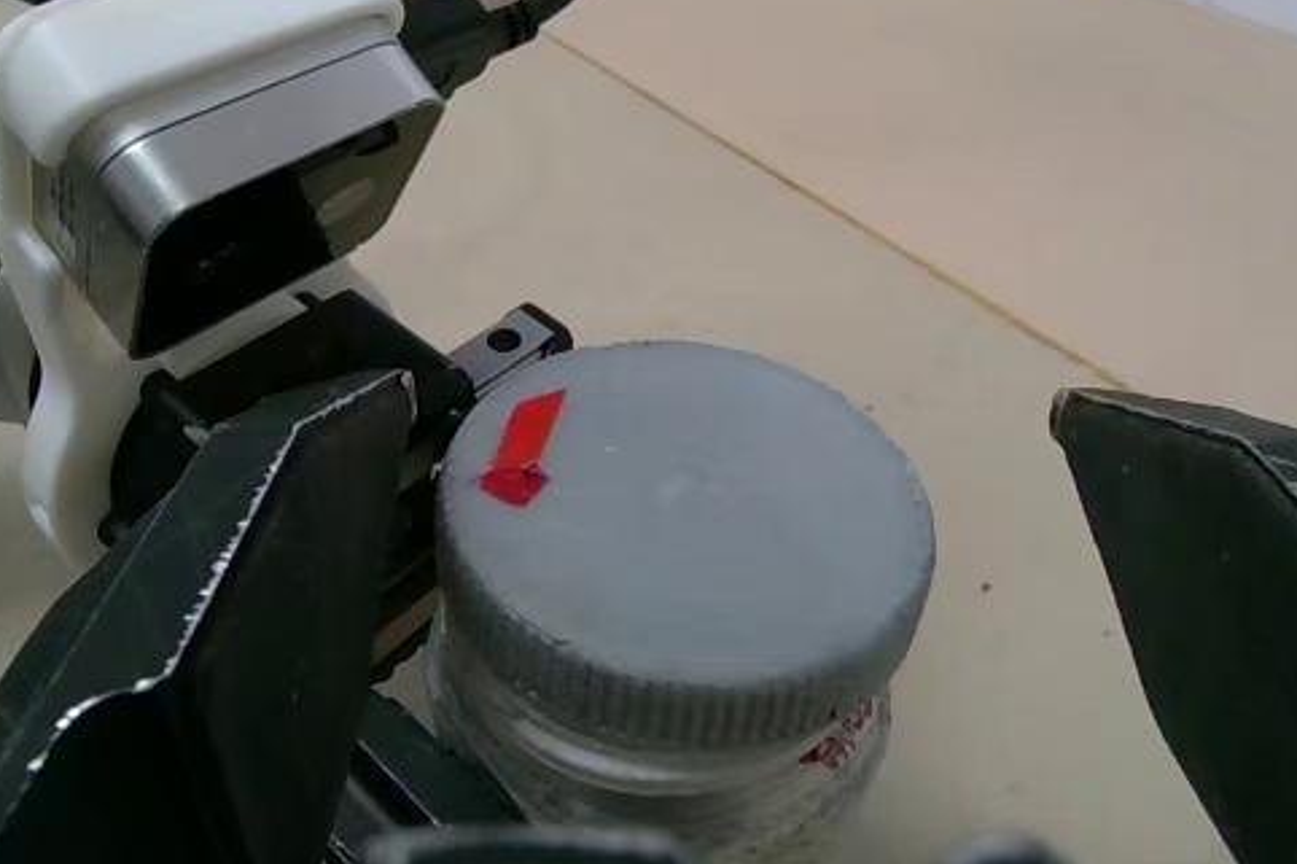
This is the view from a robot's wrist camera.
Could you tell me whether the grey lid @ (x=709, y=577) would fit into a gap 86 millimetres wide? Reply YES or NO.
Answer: YES.
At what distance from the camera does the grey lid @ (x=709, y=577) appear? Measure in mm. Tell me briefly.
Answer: About 106 millimetres.
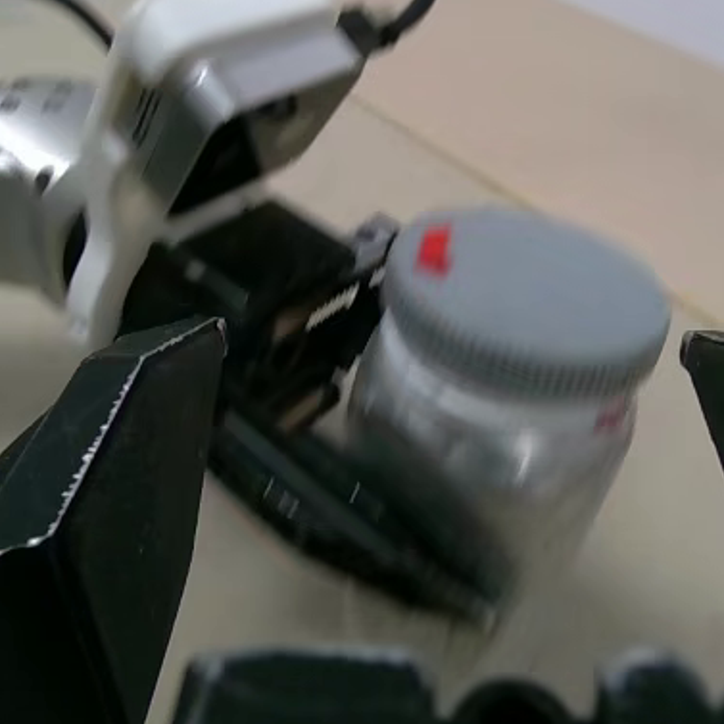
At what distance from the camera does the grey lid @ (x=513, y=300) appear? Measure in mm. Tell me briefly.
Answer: About 133 millimetres.
